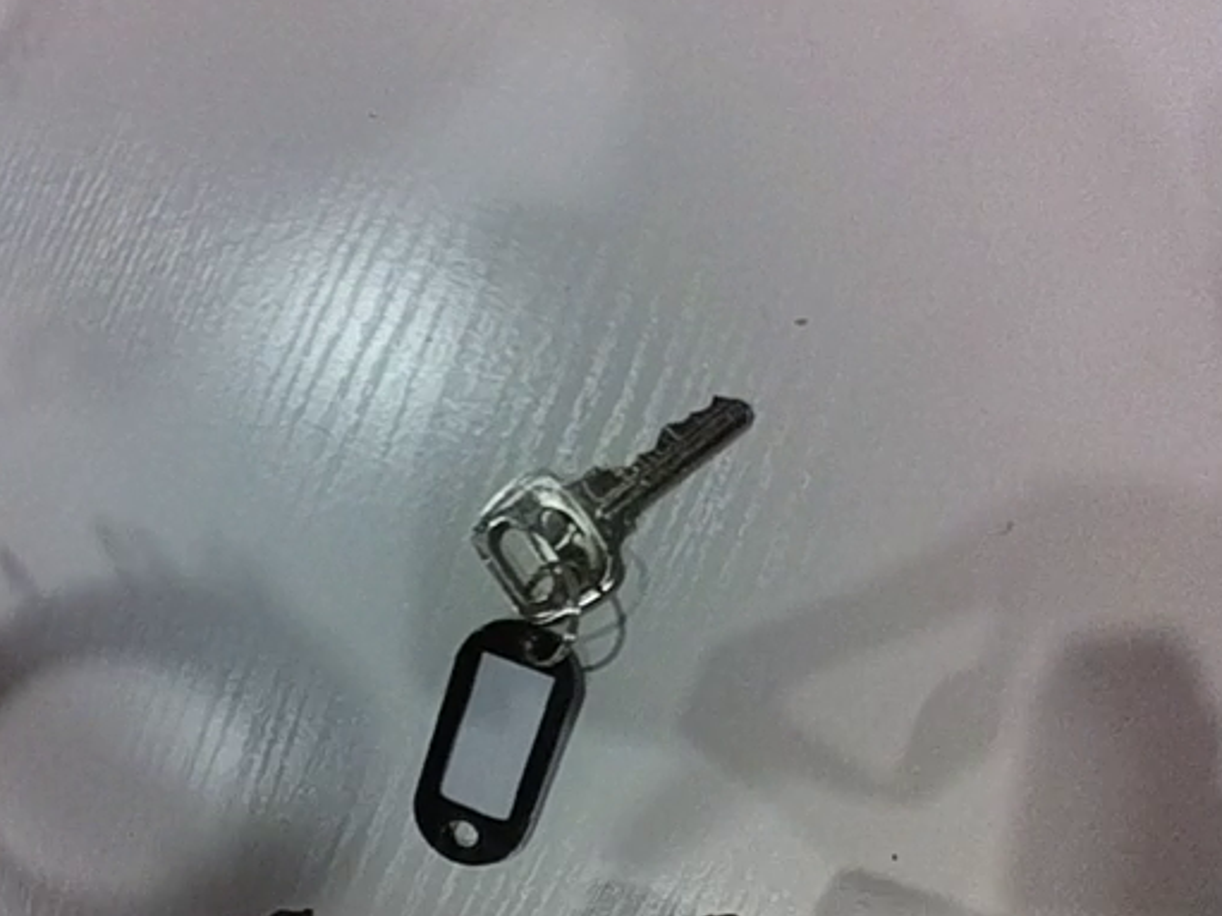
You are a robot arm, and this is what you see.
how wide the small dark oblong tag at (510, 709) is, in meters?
0.023
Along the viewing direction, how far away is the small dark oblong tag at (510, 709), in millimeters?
144
